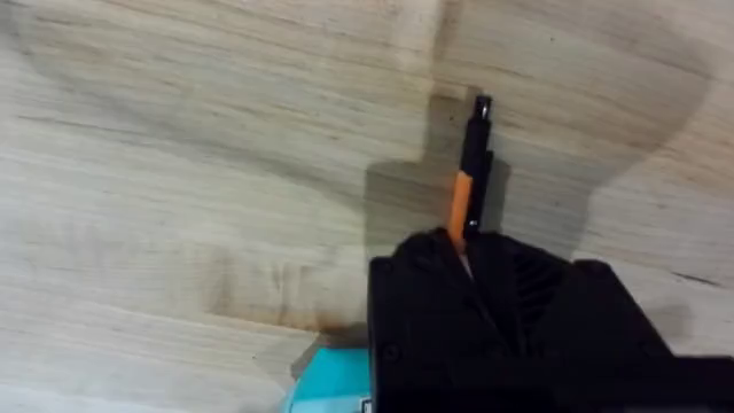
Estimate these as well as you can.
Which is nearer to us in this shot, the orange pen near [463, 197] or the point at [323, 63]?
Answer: point at [323, 63]
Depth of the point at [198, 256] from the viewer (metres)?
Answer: 0.21
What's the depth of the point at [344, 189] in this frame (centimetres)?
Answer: 19
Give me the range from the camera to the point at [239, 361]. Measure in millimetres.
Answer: 249
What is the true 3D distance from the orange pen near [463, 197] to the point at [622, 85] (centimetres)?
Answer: 8
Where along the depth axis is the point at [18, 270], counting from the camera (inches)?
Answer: 8
